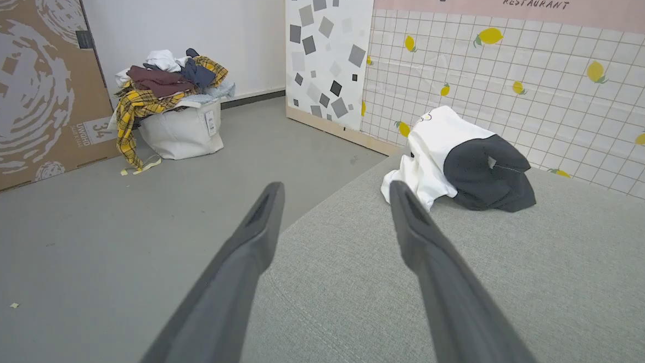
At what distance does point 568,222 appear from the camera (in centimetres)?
34.3

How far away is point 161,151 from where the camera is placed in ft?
3.974

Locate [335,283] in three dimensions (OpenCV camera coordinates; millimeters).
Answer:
(14, 107, 288)

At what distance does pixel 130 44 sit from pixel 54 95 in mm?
446

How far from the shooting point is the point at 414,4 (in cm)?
93.9

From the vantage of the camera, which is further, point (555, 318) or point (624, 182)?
point (624, 182)

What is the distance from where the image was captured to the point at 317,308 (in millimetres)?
271

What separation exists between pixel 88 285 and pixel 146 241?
0.168m

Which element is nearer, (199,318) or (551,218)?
(199,318)

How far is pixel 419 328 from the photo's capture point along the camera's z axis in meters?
0.245

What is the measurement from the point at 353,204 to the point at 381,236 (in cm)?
7.7

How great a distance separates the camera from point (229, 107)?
1833 millimetres

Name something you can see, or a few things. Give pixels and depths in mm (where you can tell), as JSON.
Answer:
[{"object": "white laundry bag", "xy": [178, 132], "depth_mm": 1137}, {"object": "garment", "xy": [459, 162], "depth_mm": 342}, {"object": "cardboard panel", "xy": [24, 82]}]

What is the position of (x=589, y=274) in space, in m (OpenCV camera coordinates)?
(0.287, 0.101, 0.273)

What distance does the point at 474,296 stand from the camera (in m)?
0.061

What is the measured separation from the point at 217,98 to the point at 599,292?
1.304m

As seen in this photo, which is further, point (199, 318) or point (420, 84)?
point (420, 84)

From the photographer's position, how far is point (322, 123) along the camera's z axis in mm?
1480
